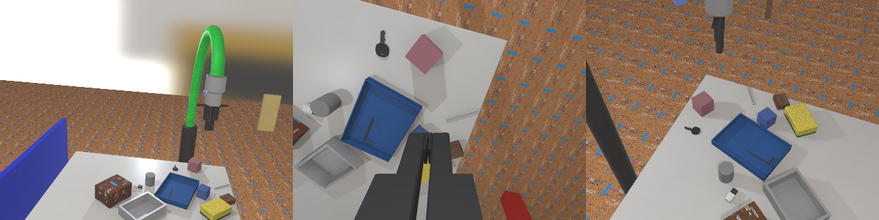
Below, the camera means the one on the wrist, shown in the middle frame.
### Of the block at (424, 54) and the hex key at (367, 132), which one is farther from the camera?
I think the hex key.

### Of the plug at (307, 108) and the spot at pixel (548, 36), which one is farther from the camera?
I think the spot at pixel (548, 36).

### Of the cylinder at (325, 104) and the tray at (384, 120), which one is farther from the camera?
I think the tray.

